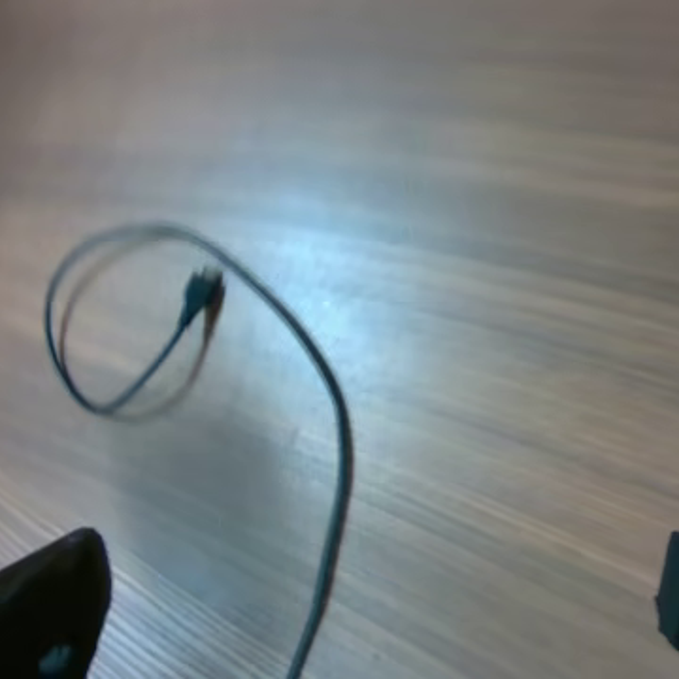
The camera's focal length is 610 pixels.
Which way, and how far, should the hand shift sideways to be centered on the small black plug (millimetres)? 148 mm left
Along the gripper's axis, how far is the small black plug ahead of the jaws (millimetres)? 373 mm
